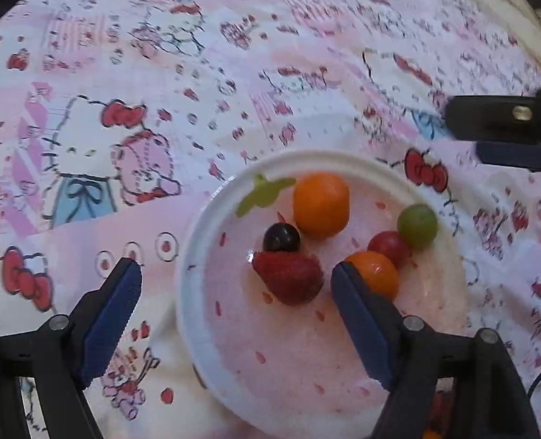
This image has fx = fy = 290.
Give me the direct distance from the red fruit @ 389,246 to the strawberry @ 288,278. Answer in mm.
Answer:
75 mm
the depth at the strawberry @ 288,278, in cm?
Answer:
16.5 cm
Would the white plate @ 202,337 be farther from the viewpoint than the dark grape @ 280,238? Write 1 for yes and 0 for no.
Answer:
0
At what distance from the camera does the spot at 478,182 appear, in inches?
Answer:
9.2 in
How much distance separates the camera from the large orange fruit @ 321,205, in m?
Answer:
0.182 m
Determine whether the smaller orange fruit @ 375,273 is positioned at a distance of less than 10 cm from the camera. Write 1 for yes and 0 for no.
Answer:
0
